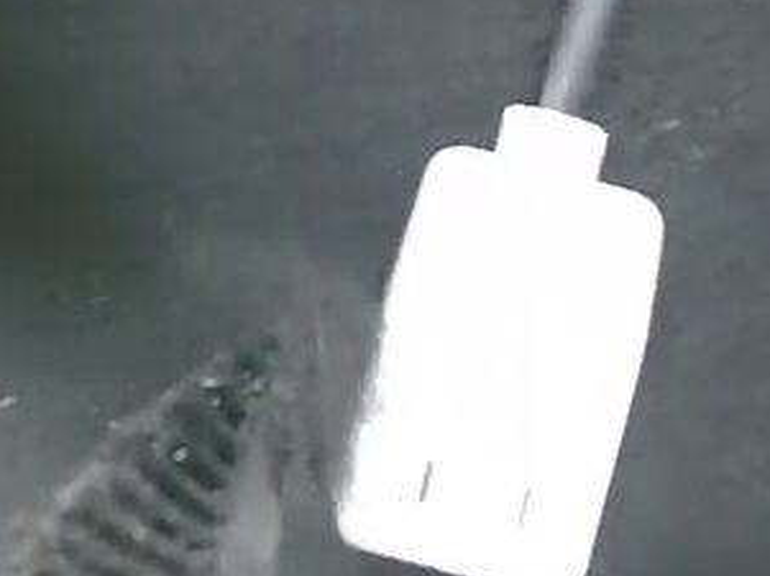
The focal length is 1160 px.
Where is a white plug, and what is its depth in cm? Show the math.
Position in the image: (525, 280)
Edges: (453, 572), (567, 115)
Apparent size = √((567 − 453)² + (572 − 115)²) = 471 px
Real size ≈ 5.6 cm
Distance from the camera = focal length × real size / apparent size = 1160 × 5.6 / 471 = 13.8 cm
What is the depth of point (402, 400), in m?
0.136
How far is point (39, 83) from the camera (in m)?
0.146
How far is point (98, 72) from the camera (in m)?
0.147
